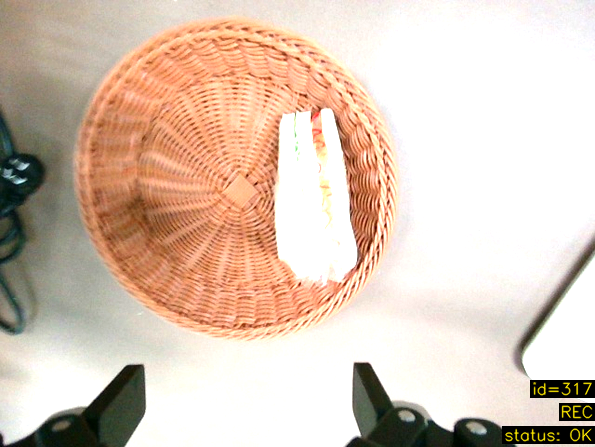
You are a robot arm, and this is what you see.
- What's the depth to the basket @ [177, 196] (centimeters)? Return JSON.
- {"value_cm": 36.4}
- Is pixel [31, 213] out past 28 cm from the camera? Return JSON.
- {"value": true}
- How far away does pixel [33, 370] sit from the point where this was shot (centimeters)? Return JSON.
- {"value_cm": 46.4}
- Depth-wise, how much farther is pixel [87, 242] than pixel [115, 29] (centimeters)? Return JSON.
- {"value_cm": 7.0}
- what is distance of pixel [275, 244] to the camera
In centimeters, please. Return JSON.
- {"value_cm": 37.3}
